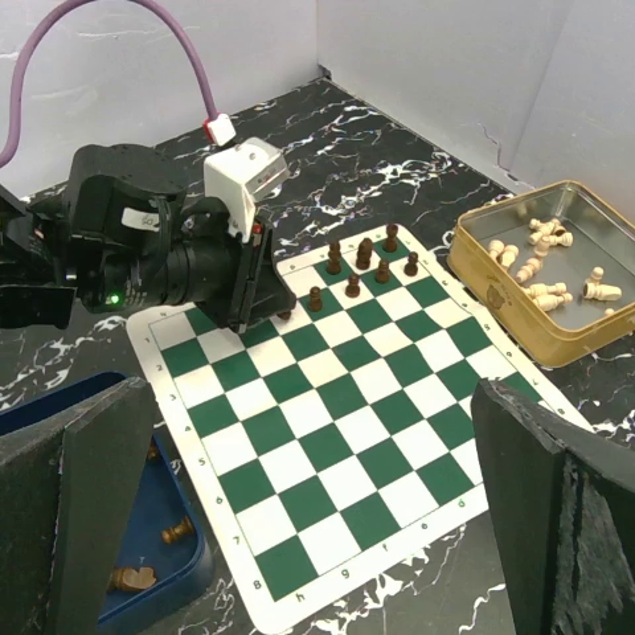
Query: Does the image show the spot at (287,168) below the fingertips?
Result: No.
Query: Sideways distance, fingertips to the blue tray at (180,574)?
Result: Left: 9.5cm.
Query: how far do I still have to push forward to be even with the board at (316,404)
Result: Around 19.8cm.
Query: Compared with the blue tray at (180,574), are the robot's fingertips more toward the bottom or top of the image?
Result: Top.
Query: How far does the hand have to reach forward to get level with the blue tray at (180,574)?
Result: Around 3.2cm.
